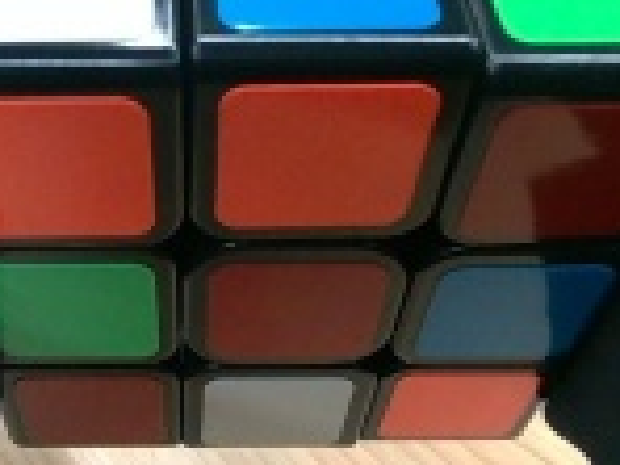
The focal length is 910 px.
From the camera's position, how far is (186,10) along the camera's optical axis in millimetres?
65

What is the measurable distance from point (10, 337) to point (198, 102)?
0.034 meters

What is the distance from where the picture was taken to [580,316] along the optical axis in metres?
0.090

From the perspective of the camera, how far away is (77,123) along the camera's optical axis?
2.51 inches

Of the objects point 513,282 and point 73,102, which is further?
point 513,282

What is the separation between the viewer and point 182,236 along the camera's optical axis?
0.075 meters

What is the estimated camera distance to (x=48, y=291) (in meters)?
0.079

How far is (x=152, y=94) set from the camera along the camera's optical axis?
0.206 feet

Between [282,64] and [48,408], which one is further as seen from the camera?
[48,408]

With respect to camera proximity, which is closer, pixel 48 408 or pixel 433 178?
pixel 433 178

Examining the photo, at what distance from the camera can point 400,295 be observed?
3.32 inches

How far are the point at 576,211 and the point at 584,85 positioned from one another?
1.4cm

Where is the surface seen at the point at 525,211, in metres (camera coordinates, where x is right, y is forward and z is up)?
(0.017, 0.077, 0.002)

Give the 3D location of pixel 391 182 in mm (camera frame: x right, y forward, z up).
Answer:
(6, 72, 4)

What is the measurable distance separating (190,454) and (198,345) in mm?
161

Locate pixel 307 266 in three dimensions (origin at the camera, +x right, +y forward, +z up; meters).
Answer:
(0.000, 0.080, -0.003)

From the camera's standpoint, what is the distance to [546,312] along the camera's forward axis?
0.088 m

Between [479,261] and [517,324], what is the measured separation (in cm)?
1.1

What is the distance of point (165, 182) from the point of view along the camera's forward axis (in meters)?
0.069

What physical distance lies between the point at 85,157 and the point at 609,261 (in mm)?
46

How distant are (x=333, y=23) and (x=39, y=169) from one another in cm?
2.4
